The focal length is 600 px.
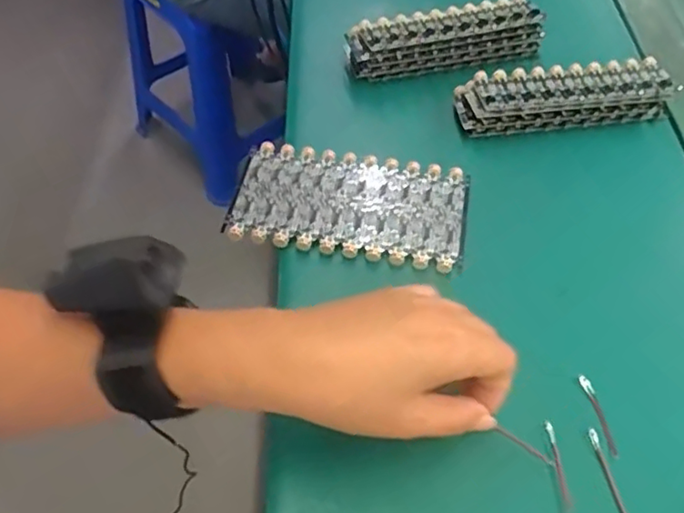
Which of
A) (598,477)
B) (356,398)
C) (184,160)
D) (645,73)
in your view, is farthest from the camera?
(184,160)

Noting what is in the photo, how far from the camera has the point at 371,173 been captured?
0.441 m

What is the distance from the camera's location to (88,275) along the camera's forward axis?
0.917ft

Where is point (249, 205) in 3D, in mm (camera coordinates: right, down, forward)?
(-65, -36, 426)

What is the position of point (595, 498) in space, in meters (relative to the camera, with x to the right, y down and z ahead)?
(0.134, 0.128, 0.320)

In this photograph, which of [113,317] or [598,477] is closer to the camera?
[113,317]

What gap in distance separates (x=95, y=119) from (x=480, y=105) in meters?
1.381

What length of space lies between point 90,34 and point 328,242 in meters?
1.690

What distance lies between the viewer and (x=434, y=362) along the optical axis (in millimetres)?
285

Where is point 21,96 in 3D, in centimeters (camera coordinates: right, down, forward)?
(-85.1, -42.4, 160.4)

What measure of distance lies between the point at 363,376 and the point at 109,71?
1642 millimetres

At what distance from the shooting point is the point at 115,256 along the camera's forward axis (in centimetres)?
27.1

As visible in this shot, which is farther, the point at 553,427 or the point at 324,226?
the point at 324,226

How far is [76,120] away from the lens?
5.311 ft

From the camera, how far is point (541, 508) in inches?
12.45

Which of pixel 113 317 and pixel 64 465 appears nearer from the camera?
pixel 113 317

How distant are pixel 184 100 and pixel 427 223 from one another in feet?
3.989

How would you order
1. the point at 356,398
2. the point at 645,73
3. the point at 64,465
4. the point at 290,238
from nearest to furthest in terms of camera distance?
the point at 356,398 < the point at 290,238 < the point at 645,73 < the point at 64,465

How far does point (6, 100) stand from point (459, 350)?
1677 millimetres

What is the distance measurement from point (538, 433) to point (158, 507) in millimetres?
708

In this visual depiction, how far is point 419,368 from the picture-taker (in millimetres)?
284

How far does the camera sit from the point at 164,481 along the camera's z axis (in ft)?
2.840

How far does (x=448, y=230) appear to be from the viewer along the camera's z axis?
414 mm
